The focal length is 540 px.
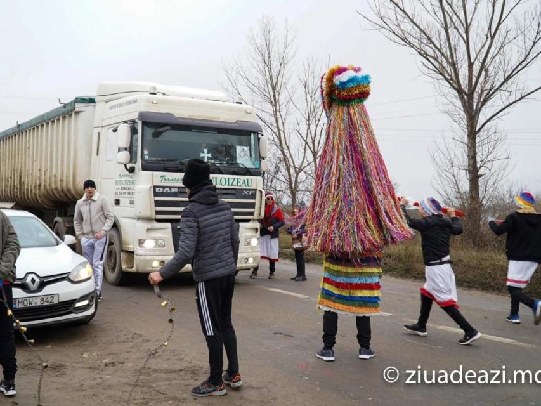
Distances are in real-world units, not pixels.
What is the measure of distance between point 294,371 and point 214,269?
141 centimetres

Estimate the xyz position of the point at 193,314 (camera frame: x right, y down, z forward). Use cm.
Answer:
(-109, 158, 766)

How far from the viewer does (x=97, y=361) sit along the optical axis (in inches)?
216

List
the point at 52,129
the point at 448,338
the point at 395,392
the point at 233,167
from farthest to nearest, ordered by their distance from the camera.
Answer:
1. the point at 52,129
2. the point at 233,167
3. the point at 448,338
4. the point at 395,392

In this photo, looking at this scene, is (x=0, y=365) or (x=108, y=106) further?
(x=108, y=106)

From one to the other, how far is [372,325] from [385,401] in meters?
2.60

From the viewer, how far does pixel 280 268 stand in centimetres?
1355

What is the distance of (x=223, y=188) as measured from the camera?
9.62 metres

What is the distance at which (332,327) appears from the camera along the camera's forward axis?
549 centimetres

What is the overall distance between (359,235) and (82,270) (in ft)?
11.3

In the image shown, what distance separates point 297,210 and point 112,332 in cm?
612

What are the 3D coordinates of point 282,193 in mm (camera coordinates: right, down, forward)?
(435, -333, 19750)

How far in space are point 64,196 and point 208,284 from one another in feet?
29.6

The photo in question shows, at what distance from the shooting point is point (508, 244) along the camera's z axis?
7.52 m

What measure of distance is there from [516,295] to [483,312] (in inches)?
37.3

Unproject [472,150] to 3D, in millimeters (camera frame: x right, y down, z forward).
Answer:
(4776, -1240, 13017)

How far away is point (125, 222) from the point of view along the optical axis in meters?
9.66

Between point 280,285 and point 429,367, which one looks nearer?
point 429,367

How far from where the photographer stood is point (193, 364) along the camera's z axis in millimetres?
5374

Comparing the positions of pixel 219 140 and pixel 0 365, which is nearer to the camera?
pixel 0 365

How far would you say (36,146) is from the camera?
45.9 ft

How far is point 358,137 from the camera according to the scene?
538 cm

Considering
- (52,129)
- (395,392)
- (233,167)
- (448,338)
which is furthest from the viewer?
(52,129)
